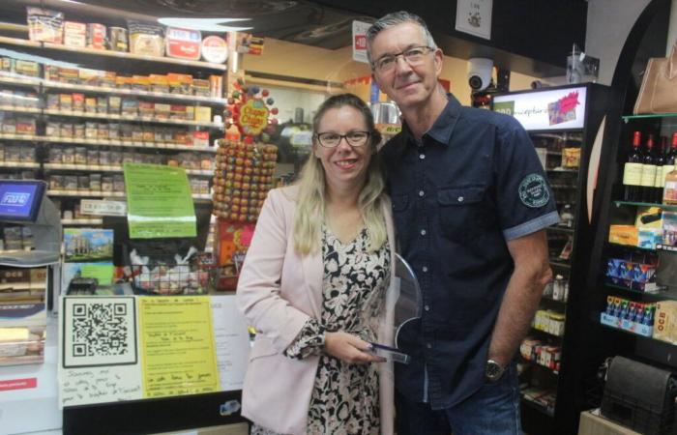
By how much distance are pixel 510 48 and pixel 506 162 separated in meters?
2.71

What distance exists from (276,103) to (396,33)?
2.45 meters

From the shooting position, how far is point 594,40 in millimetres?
4332

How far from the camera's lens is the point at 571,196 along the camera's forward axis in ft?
13.2

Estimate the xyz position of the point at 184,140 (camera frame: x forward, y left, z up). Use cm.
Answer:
(362, 107, 53)

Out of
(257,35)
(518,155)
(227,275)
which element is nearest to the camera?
(518,155)

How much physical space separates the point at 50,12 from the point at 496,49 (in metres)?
3.05

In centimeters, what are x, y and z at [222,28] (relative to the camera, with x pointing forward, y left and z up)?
(329, 73, 119)

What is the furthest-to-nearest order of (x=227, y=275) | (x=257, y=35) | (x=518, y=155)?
(x=257, y=35) → (x=227, y=275) → (x=518, y=155)

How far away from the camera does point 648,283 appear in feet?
11.1

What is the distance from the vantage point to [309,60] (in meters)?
4.14

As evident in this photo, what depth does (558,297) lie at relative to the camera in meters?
3.87

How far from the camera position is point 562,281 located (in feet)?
12.7

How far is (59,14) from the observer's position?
3461 mm

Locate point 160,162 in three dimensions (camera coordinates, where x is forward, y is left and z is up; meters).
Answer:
(3.60, 1.23, 0.38)

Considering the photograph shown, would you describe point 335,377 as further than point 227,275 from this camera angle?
No

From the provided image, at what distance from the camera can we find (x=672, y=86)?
3.08 metres

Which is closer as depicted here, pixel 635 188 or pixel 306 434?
pixel 306 434

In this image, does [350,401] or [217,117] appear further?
[217,117]

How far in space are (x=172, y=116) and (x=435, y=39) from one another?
189 cm

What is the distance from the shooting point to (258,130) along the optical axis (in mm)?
2592

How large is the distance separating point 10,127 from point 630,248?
4120 millimetres

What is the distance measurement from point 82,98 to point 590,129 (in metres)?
3.43
